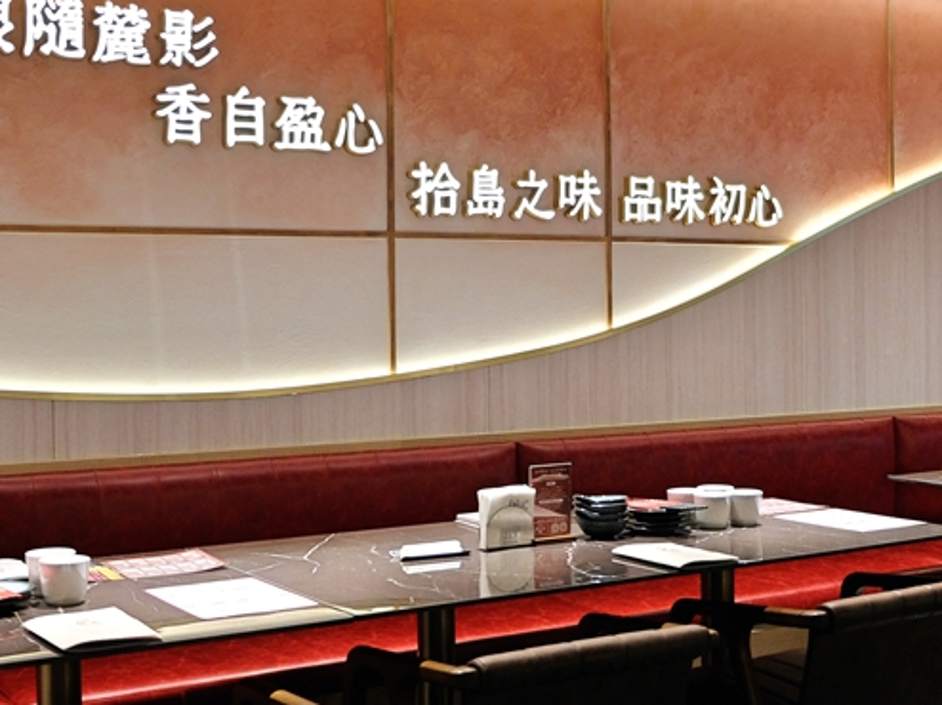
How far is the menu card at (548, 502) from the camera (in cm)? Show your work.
Opposite edges: (549, 463), (552, 541)
Physical size: about 17.2 cm
Apparent size = sqrt((552 - 549)^2 + (541 - 463)^2) = 78 px
Focal length: about 1430 px
Depth = focal length * physical size / apparent size = 1430 * 17.2 / 78 = 315.3 cm
